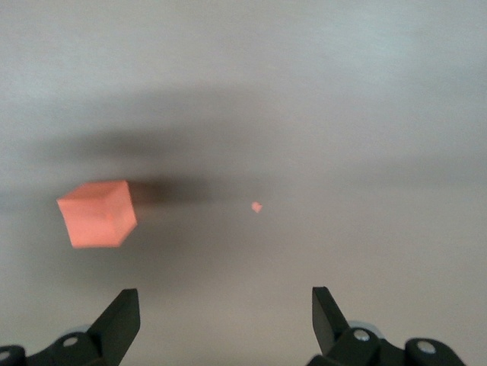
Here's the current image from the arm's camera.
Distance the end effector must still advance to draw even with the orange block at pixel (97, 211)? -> Roughly 0.176 meters.
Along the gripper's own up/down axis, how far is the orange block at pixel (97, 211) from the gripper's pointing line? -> Target offset 0.008 meters up.
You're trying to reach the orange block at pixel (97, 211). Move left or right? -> The answer is left.
